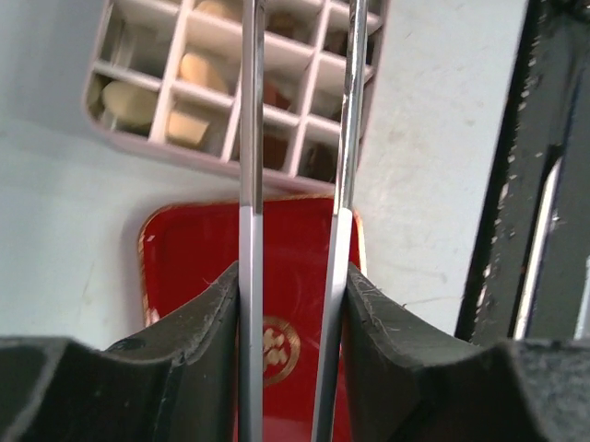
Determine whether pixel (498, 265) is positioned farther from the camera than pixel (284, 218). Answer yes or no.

Yes

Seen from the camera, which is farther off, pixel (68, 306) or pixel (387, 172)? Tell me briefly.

Pixel (387, 172) is the more distant one.

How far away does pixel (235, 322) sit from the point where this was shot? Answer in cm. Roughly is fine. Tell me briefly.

Its depth is about 11 cm.

